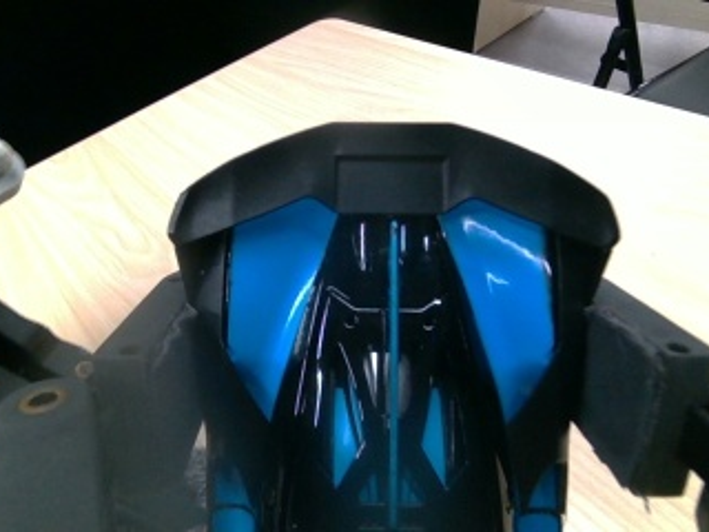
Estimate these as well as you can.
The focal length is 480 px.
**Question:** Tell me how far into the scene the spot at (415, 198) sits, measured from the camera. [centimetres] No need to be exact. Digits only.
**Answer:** 7

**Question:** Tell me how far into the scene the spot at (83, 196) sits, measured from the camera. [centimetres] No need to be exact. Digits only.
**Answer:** 40

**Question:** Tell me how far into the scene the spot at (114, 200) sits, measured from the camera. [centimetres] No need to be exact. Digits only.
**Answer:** 39

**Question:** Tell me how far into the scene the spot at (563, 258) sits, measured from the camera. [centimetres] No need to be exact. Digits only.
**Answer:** 8

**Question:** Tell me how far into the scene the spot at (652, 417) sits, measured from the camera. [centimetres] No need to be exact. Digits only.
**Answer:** 6

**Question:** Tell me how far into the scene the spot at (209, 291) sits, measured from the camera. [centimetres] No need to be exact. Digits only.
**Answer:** 8

